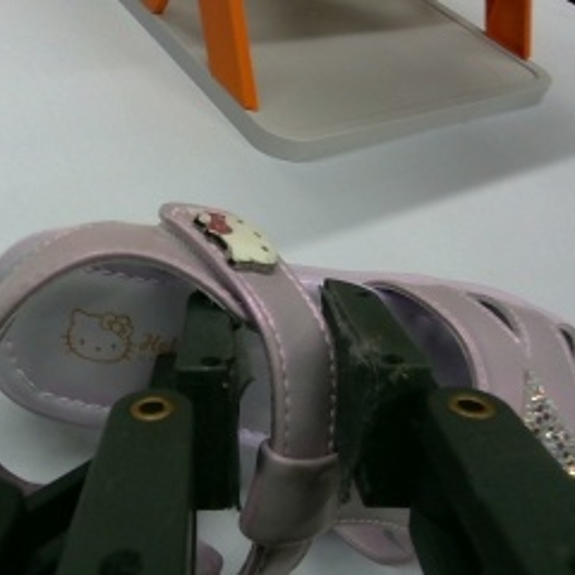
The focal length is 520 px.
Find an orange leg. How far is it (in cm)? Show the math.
Pixel: (504, 34)
Endpoints: (487, 29), (530, 29)
Size in the image = 530 - 487 = 43 px
True size ≈ 2.9 cm
Distance from the camera = focal length × true size / size in the image = 520 × 2.9 / 43 = 35.1 cm
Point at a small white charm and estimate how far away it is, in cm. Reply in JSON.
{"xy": [243, 255], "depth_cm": 9.5}
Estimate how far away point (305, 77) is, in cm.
29.8
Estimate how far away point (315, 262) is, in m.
0.22
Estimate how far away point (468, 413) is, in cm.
6.8
